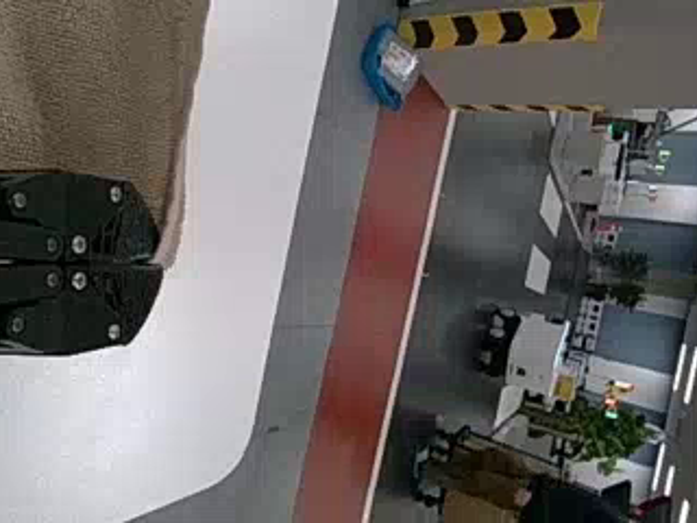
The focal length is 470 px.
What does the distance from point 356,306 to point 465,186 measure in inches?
60.93

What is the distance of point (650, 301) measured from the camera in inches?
495.27

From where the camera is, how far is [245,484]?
1.761 meters

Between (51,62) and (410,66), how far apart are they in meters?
1.932

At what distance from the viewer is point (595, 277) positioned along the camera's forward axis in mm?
13089

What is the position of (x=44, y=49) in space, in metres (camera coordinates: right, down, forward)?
(-0.134, -0.094, 0.198)

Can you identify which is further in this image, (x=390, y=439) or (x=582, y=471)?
(x=582, y=471)

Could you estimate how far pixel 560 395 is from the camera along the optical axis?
24.945 ft

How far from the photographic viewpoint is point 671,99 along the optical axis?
2152 millimetres

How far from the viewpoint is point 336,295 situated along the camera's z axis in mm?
2105

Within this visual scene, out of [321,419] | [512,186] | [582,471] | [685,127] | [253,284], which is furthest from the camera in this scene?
[685,127]

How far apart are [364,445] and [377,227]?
4.128 feet

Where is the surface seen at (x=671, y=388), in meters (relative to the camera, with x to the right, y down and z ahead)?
(8.038, 3.179, 12.198)

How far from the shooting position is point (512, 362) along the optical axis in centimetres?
449.3

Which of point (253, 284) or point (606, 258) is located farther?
point (606, 258)

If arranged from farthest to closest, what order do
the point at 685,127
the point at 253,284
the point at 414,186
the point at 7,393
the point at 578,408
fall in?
the point at 685,127 → the point at 578,408 → the point at 414,186 → the point at 253,284 → the point at 7,393

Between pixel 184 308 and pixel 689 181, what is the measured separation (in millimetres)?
14761

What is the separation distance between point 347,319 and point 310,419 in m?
0.479

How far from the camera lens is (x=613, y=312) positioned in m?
12.955

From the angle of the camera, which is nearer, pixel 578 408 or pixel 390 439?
pixel 390 439

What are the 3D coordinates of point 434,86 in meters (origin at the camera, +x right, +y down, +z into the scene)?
(0.447, -0.920, 2.501)

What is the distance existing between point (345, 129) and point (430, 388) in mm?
2282

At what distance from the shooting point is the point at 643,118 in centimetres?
904.6
